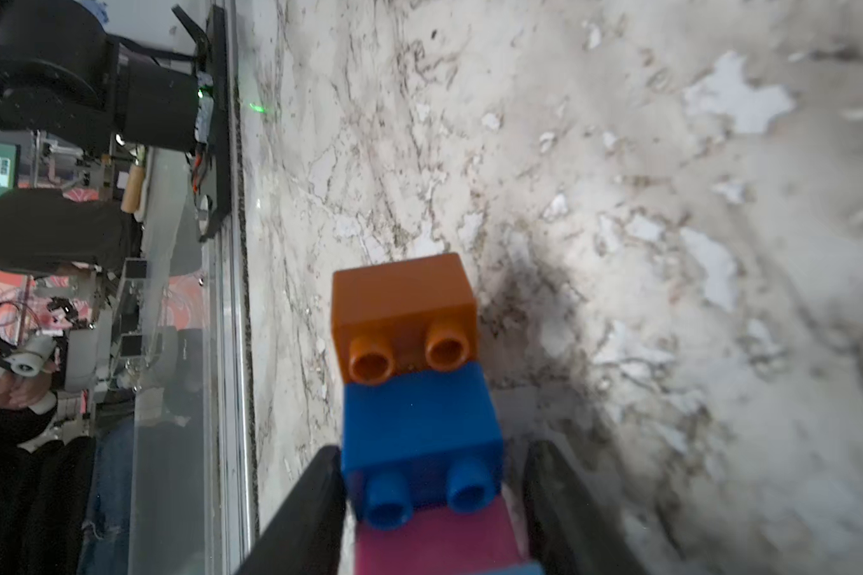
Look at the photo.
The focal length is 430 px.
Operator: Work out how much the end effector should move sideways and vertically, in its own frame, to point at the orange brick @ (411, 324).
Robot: Left by 4 mm, up by 30 mm.
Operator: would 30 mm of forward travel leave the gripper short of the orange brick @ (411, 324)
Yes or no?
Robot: No.
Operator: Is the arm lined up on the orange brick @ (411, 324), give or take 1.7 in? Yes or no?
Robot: Yes.
